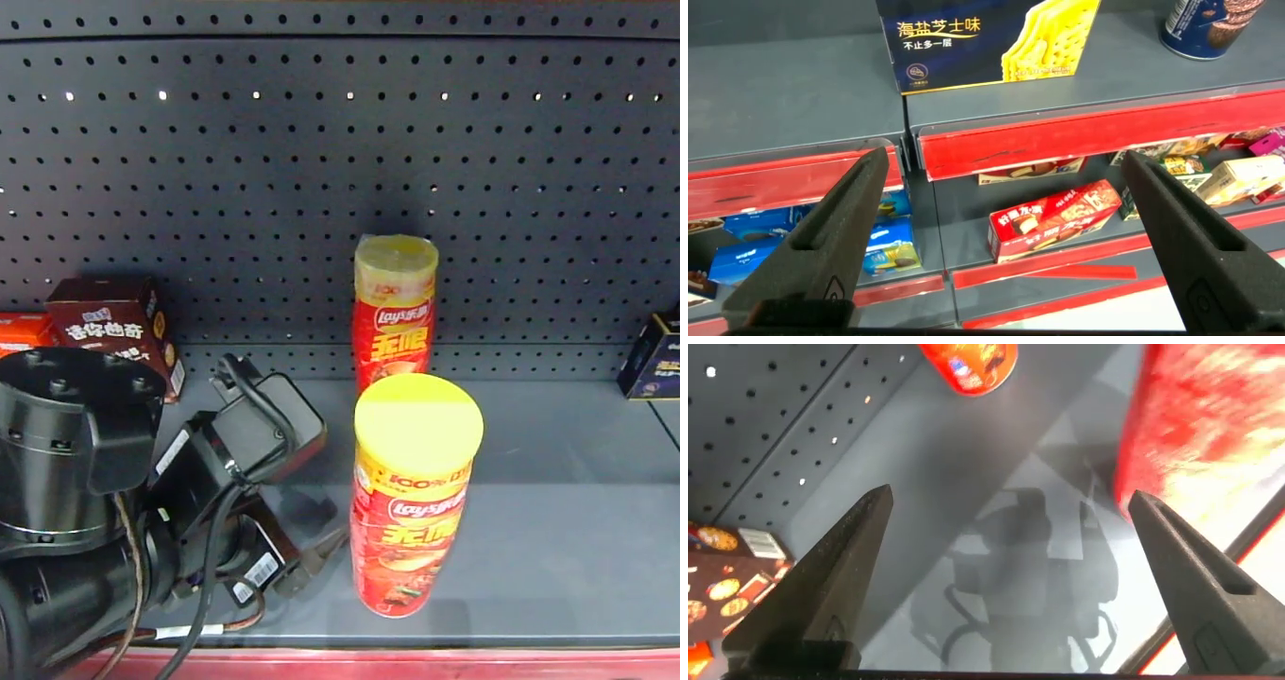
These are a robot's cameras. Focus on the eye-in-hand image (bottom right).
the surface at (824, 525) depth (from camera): 0.283 meters
